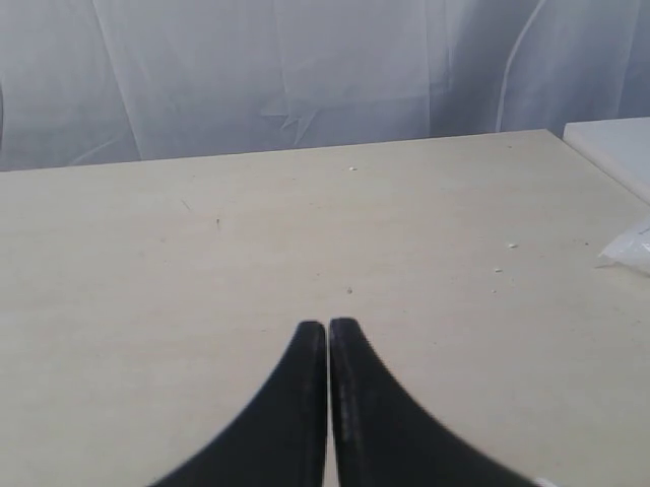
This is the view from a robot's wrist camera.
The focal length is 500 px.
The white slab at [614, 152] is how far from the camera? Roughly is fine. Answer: around 58cm
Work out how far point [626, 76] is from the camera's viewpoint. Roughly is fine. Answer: around 79cm
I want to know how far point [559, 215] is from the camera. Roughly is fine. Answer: around 50cm
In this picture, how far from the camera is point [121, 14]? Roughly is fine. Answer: around 70cm
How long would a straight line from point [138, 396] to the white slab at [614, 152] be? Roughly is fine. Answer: around 56cm
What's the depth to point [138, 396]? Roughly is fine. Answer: around 34cm
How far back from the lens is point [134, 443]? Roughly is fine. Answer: around 31cm
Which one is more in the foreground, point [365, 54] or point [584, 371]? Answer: point [584, 371]
